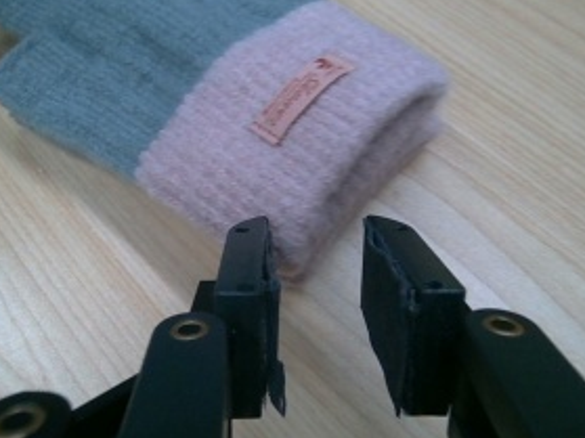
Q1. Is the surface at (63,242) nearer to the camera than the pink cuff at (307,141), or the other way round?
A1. The pink cuff at (307,141)

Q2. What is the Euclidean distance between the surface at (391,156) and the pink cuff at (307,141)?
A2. 3.2 cm

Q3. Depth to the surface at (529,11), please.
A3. 18.8 cm

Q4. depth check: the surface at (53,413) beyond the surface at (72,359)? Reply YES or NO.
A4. NO

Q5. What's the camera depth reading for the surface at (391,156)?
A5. 13.4 cm

